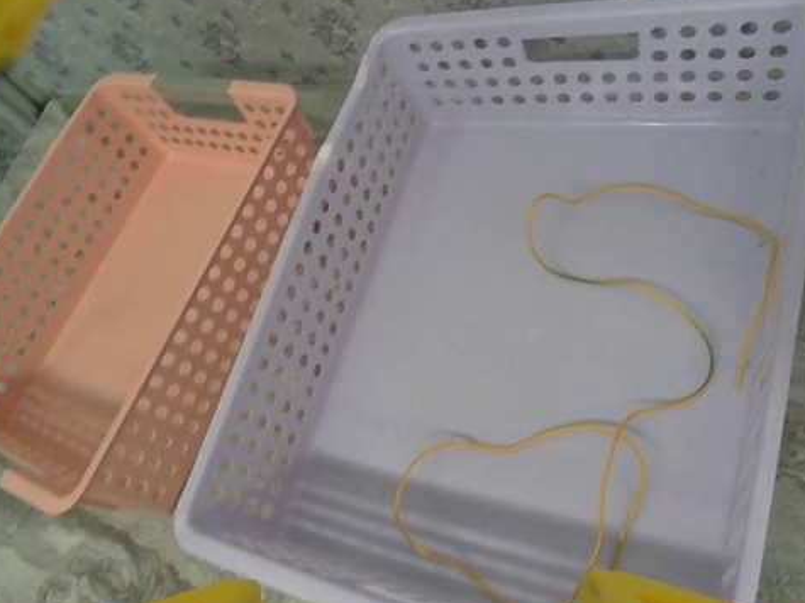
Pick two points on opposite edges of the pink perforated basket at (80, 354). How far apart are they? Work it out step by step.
Physical size: about 29.4 cm
Opposite edges: (13, 491), (214, 89)
Size in the image = sqrt((214 - 13)^2 + (491 - 89)^2) = 449 px
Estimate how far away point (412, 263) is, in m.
0.434
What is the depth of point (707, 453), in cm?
32.4
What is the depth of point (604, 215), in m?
0.397
